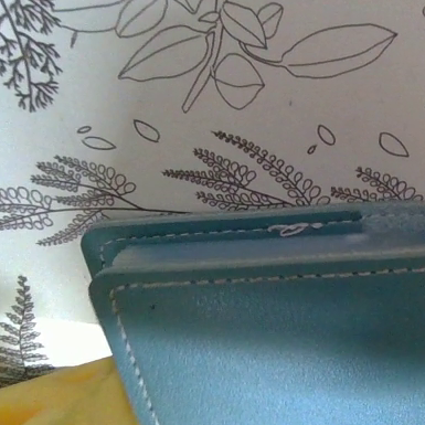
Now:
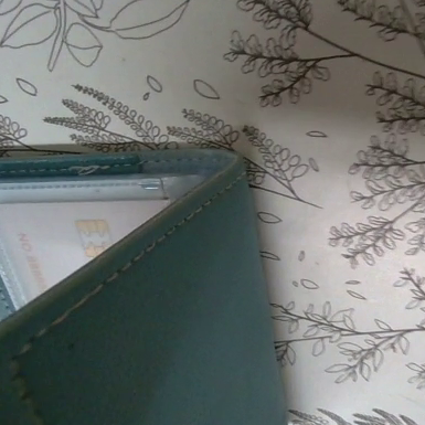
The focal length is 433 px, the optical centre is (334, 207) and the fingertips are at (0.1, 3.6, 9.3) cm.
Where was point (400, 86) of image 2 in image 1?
out of view
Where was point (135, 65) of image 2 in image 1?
[305, 111]
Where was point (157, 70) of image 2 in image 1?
[334, 118]
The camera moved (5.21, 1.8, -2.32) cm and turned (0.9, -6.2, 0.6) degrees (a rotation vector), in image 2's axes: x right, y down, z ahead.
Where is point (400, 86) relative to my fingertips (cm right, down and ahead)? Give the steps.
Match in image 1: out of view, so can't triangulate
Depth by eye ≈ 10.2 cm
Right of the camera = (x - centre x) × depth / focal length = (400 - 334) × 10.2 / 433 = 1.6 cm
Down from the camera = (y - centre y) × depth / focal length = (86 - 207) × 10.2 / 433 = -2.9 cm
Offset = (right, down, depth) - fingertips = (1.6, -2.9, 10.2) - (0.1, 3.6, 9.3) = (1.5, -6.5, 0.9) cm
If I closed now, would that point be between the fingertips? no
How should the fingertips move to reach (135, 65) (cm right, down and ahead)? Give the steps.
Match in image 1: (305, 111)
Lens distortion: small
Corrected for the turn = (305, 111) rotated by (-0.9, 6.2, -0.6) degrees = (351, 118)
Parallax in x = 351 - 135 = 216 px
Pixels from centre = 351 - 334 = 17 px
Depth = (focal length × move right - pixels from centre × move ahead) / parallax = (433 × 5.21 - 17 × (-2.32)) / 216 = (2255.93 - (-39.44)) / 216 = 2295.37 / 216 = 10.6 cm
Right of the camera = (x - centre x) × depth / focal length = (135 - 334) × 10.6 / 433 = -4.9 cm
Down from the camera = (y - centre y) × depth / focal length = (65 - 207) × 10.6 / 433 = -3.5 cm
Offset = (right, down, depth) - fingertips = (-4.9, -3.5, 10.6) - (0.1, 3.6, 9.3) = (-5.0, -7.1, 1.3) cm
If I closed now, would that point be between the fingertips? no
